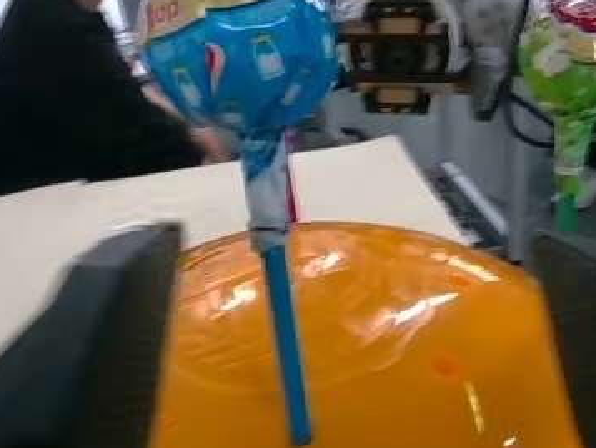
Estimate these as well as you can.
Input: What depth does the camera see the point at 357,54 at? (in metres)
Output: Estimated at 0.364 meters.
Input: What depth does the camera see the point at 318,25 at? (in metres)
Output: Estimated at 0.133 meters.
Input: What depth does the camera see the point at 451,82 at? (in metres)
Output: Estimated at 0.378 meters.
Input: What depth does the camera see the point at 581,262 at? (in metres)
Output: Estimated at 0.087 meters.
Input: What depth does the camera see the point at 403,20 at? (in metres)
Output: Estimated at 0.352 meters.
